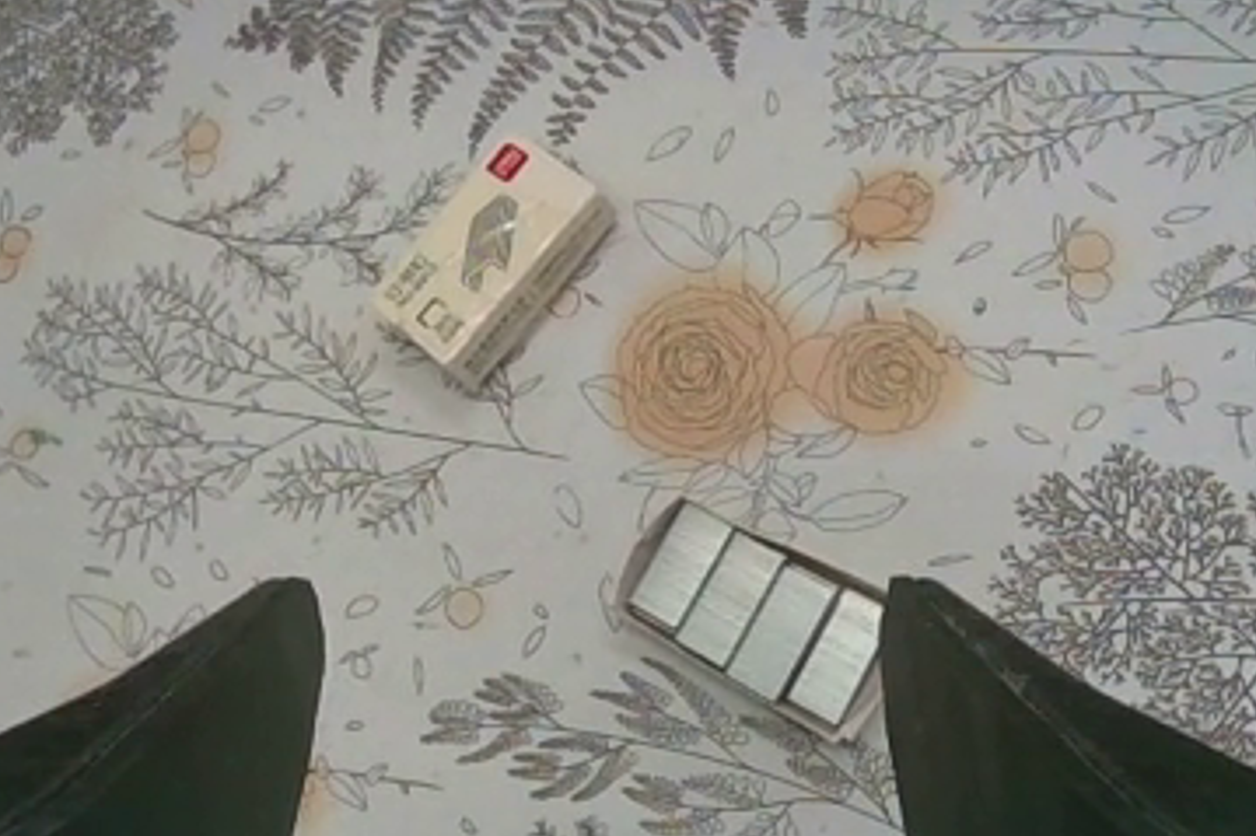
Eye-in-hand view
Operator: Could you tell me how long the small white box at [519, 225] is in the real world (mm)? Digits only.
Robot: 53
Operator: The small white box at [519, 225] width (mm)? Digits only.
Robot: 32
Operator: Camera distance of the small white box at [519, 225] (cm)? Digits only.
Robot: 31
